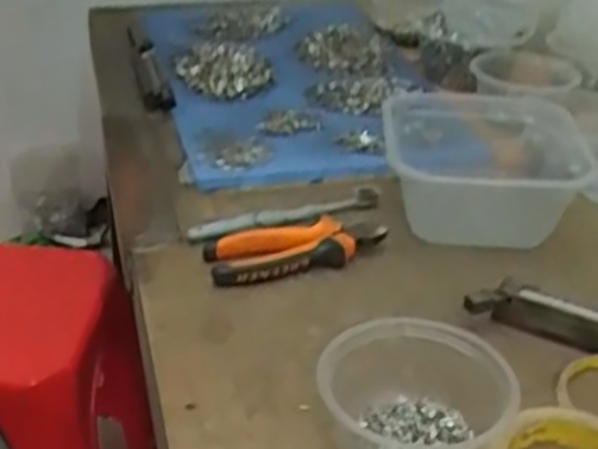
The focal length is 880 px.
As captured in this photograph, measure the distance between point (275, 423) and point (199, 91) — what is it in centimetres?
47.7

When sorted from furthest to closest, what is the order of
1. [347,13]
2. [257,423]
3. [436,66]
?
[347,13] → [436,66] → [257,423]

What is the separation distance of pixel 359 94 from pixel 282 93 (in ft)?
0.280

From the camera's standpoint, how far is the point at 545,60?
3.293 feet

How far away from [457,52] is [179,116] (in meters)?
0.334

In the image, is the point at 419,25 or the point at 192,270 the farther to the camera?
the point at 419,25

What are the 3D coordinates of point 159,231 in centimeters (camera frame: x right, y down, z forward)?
(-11.6, 0.6, 73.3)

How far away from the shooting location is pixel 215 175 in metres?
0.807

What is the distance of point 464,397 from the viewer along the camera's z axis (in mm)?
579

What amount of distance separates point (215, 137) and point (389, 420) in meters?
0.372

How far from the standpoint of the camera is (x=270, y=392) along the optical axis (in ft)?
1.926

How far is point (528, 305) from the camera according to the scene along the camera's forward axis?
64.4 cm

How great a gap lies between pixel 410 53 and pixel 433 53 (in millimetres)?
71

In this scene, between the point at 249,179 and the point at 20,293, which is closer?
the point at 249,179

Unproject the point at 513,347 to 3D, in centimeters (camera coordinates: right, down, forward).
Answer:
(15.5, 8.9, 64.3)

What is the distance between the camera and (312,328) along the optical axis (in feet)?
2.090

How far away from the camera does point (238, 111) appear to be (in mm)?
951

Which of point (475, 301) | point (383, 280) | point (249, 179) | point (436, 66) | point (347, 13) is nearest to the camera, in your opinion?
point (475, 301)

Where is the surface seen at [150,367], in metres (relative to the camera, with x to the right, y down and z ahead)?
(-0.105, 0.101, 0.621)

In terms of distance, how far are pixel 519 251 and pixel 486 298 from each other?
0.406 feet

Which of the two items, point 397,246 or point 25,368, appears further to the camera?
point 25,368

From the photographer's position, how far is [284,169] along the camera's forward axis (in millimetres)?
841

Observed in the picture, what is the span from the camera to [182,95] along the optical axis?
0.903 meters
